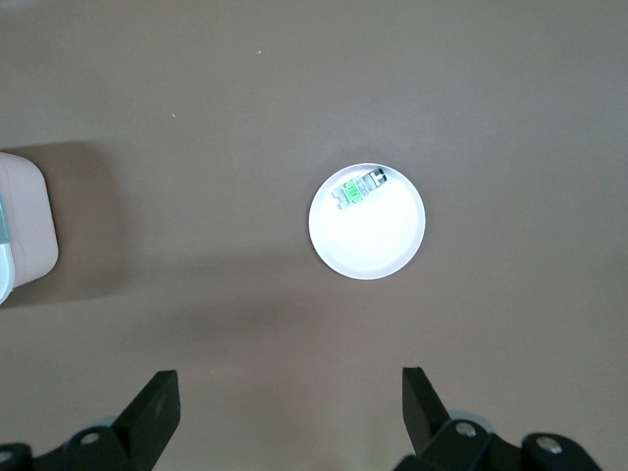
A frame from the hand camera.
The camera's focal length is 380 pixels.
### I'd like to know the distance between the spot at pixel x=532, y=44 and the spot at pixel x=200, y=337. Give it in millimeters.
I'd say 718 millimeters.

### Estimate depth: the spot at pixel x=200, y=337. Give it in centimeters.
That's 64.8 centimeters.

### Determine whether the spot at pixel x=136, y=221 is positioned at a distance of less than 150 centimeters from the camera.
yep

